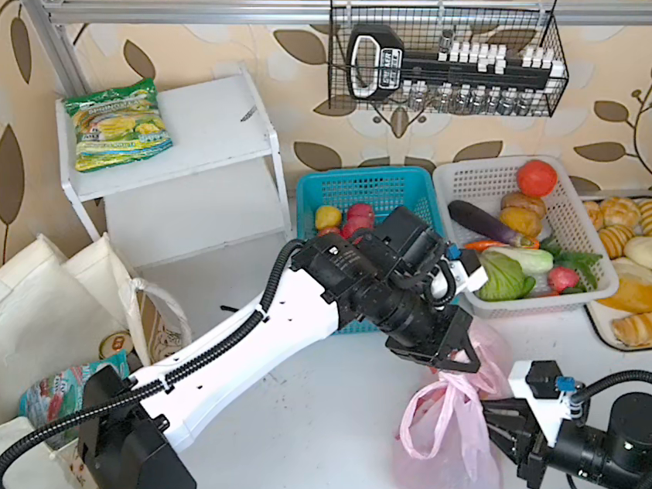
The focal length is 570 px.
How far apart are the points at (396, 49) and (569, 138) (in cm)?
48.7
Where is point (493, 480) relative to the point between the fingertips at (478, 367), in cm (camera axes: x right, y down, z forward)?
1.6, 13.5, -0.7
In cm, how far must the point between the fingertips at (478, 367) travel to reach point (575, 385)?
14.4
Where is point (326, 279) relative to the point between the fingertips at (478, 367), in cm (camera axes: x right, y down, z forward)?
-17.5, -11.6, -17.2
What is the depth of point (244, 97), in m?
0.889
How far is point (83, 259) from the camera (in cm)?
76.3
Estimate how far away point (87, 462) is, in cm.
48.4
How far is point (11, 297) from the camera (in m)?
0.771
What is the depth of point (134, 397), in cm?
43.3
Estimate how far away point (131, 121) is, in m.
0.815
